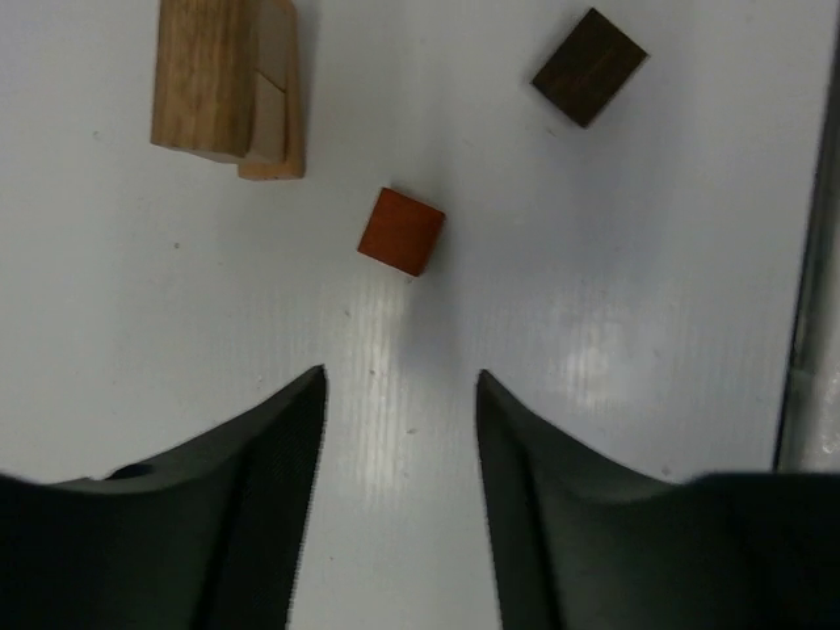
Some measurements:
To reach the reddish-brown block seen at 403,226, the dark block seen at 596,59 would have to move horizontally in the image, toward the left.
Along the image's vertical axis, the reddish-brown block seen at 403,226 is displaced from the dark block seen at 596,59 in this direction: down.
